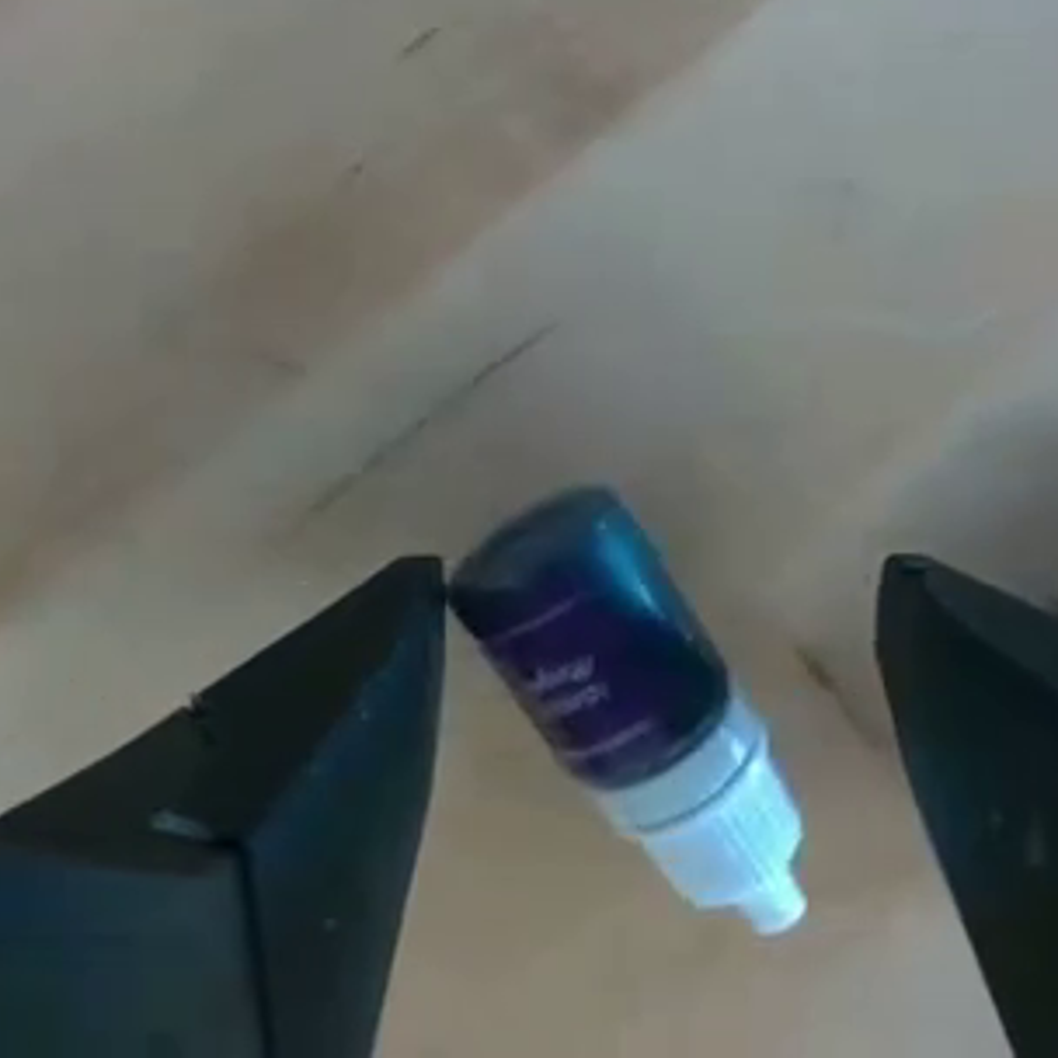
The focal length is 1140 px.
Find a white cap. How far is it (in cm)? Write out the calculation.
Pixel: (711, 819)
Edges: (670, 879), (789, 793)
Size in the image = √((789 − 670)² + (879 − 793)²) = 147 px
Physical size ≈ 1.3 cm
Distance = focal length × physical size / size in the image = 1140 × 1.3 / 147 = 10.1 cm
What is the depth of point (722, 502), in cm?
11.8
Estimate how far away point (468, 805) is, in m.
0.118
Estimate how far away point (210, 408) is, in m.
0.110
